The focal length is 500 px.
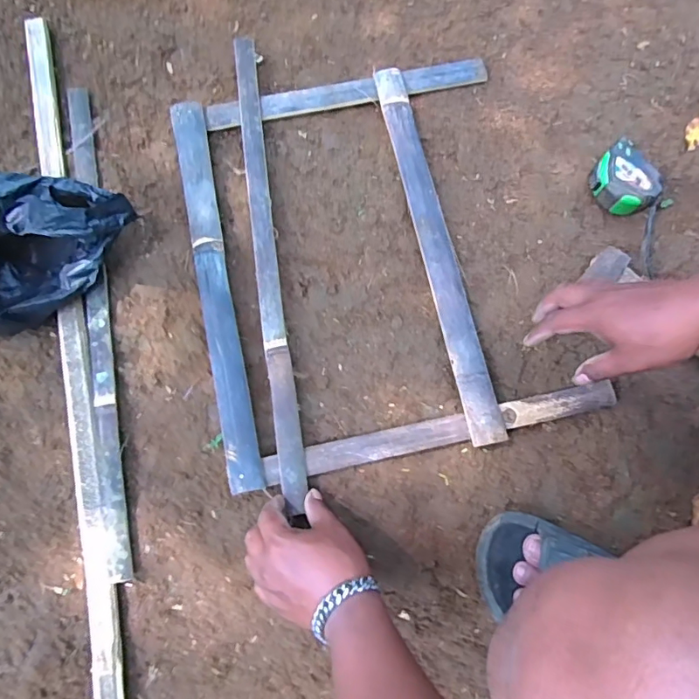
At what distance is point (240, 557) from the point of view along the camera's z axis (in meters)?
0.526

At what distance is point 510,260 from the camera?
59.6cm

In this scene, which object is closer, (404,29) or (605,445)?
(605,445)

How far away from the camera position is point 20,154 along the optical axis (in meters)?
0.619

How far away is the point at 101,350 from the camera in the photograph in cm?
55.8

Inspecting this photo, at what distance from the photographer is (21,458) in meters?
0.547

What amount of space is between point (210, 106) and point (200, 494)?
46.5cm

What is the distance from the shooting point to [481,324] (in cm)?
58.0

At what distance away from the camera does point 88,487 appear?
0.528 meters

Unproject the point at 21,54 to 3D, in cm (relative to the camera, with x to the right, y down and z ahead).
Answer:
(-42.5, -38.2, 64.6)

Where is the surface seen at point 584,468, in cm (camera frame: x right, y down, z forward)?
(25.5, 12.9, 54.1)

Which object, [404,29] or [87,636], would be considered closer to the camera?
[87,636]

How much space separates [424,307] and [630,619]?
44.4 centimetres

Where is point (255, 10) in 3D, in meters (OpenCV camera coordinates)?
(-0.128, -0.460, 0.677)

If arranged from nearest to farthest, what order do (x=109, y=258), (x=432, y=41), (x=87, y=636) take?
(x=87, y=636) < (x=109, y=258) < (x=432, y=41)

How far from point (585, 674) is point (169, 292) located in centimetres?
53.7

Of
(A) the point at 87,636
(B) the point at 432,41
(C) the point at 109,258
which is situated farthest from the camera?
(B) the point at 432,41

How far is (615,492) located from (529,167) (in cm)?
39.7

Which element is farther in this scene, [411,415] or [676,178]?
[676,178]

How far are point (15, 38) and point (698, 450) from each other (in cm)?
97.6

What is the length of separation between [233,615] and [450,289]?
419mm

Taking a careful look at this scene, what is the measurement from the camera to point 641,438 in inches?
21.60

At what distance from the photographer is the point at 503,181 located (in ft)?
2.040
